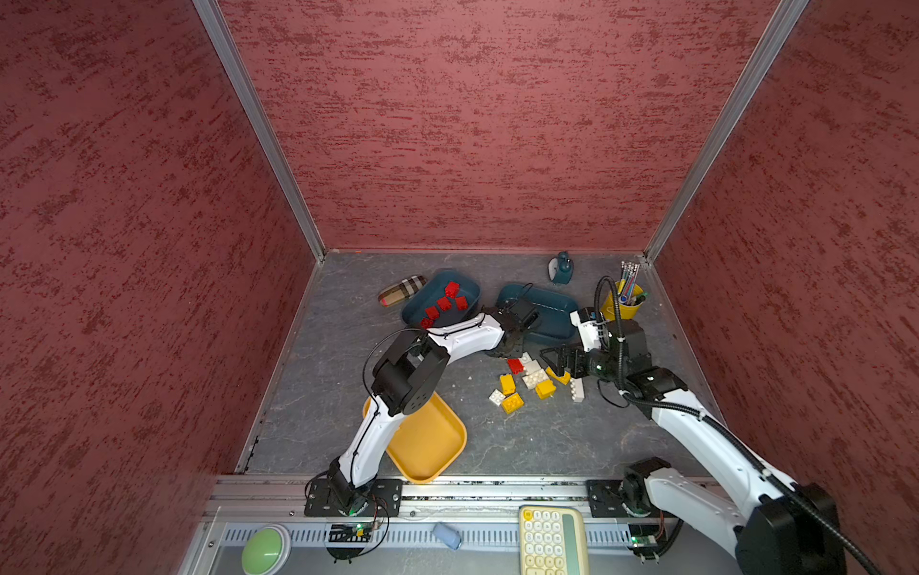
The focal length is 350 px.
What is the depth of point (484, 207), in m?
1.128
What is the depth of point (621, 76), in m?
0.837
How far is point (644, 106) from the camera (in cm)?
89.3
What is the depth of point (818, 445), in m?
0.674
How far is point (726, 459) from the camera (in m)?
0.464
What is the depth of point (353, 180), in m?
1.062
